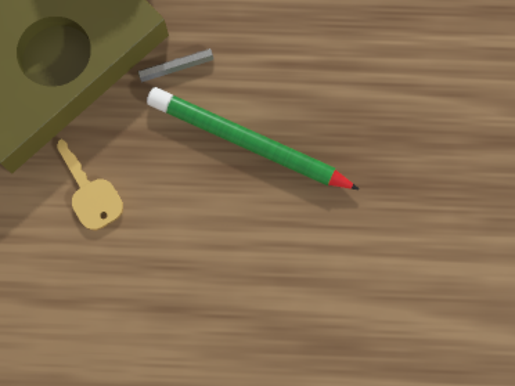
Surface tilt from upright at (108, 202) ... 90 degrees
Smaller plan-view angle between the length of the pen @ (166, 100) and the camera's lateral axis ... 25 degrees
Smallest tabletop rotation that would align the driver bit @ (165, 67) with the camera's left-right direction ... 18 degrees
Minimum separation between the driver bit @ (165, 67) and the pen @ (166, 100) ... 7 mm
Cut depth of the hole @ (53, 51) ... 13 mm
